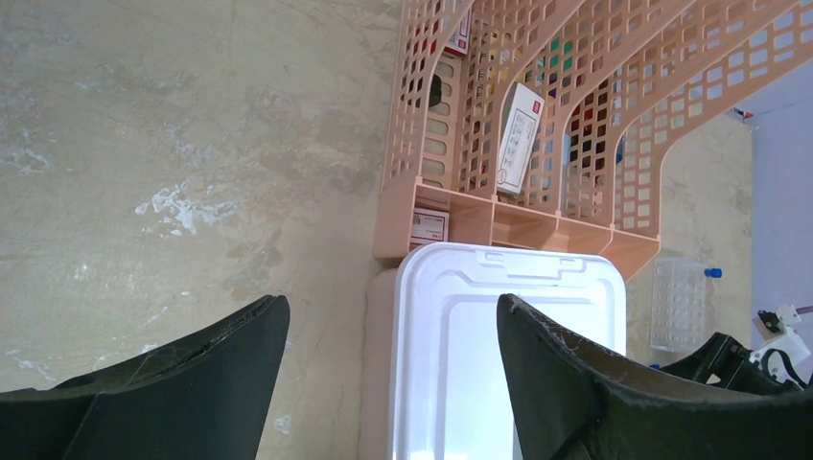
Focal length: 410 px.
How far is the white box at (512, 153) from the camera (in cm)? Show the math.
True size ≈ 11.3 cm
Endpoints: (504, 192), (528, 89)
Size in pixels = √((528 − 504)² + (192 − 89)²) = 106 px
Depth = focal length × true size / size in pixels = 410 × 11.3 / 106 = 43.7 cm
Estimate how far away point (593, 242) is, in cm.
46.6
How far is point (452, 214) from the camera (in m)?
0.447
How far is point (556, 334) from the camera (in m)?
0.101
